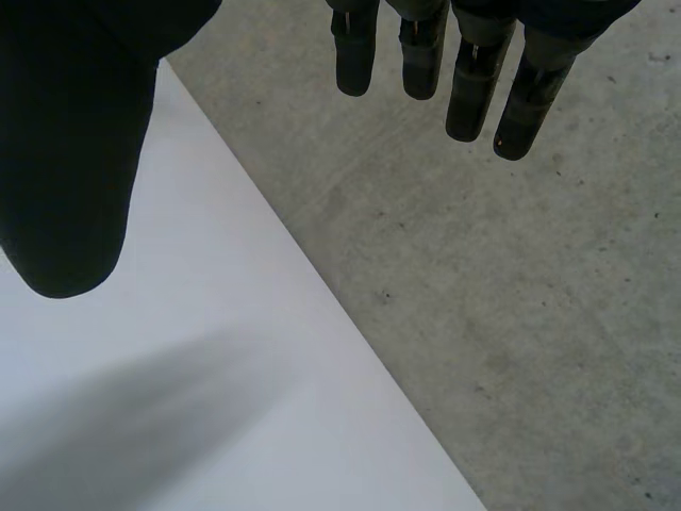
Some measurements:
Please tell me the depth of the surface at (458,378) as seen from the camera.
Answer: 66.4 centimetres.
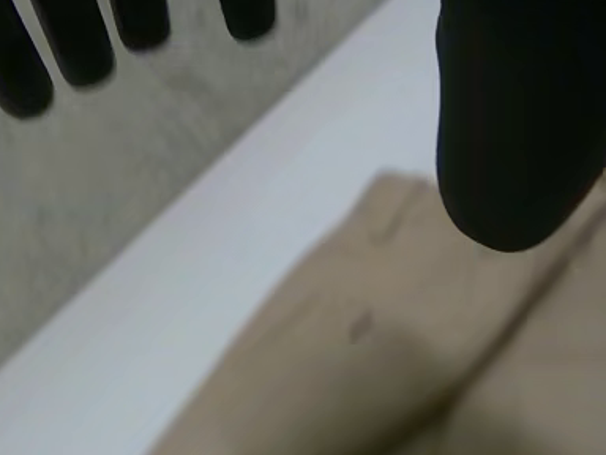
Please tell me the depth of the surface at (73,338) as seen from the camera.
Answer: 64.7 centimetres.
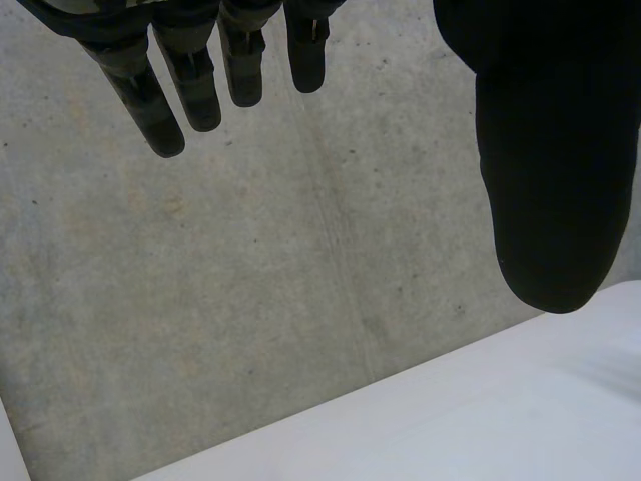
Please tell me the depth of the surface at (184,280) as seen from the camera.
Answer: 65.7 centimetres.
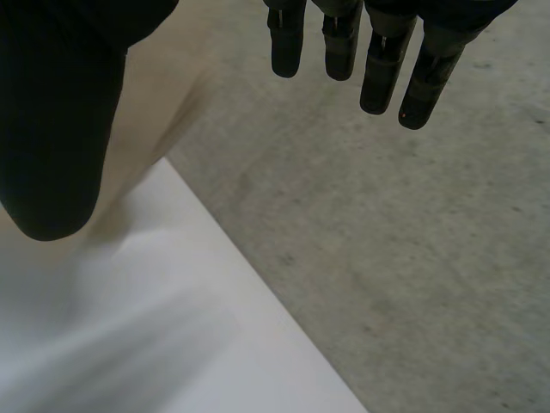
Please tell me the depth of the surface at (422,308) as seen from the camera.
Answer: 62.2 centimetres.
